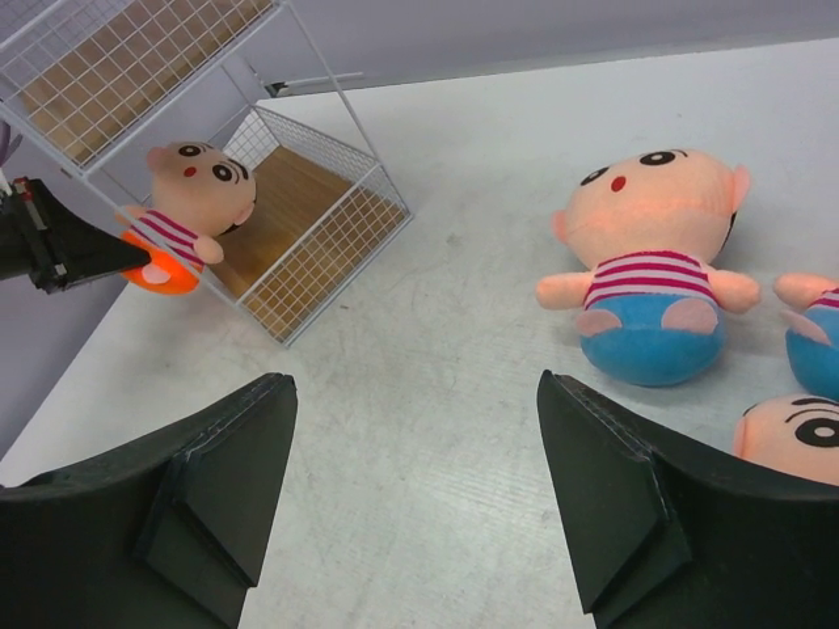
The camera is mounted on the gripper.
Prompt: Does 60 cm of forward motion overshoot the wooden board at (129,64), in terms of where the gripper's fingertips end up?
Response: Yes.

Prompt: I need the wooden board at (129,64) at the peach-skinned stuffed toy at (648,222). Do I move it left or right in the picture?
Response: Right.

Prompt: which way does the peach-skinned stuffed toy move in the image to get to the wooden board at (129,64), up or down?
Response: Up.

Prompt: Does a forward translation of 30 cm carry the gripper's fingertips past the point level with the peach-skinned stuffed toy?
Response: Yes.

